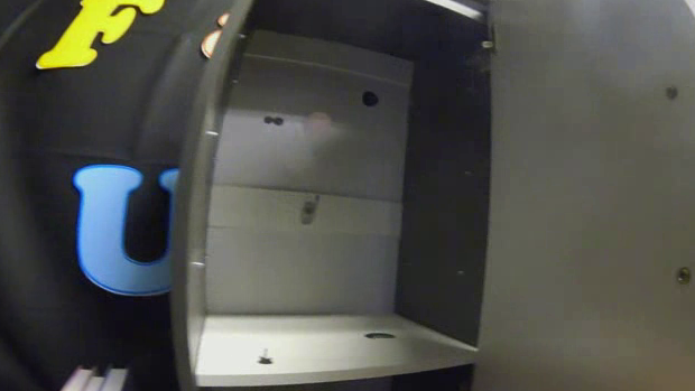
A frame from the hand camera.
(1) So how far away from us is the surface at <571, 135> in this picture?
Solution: 33.7 centimetres
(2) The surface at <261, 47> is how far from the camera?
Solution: 65.8 centimetres
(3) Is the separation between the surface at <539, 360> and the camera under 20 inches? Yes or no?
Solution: yes
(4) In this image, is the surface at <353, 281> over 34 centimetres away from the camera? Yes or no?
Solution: yes
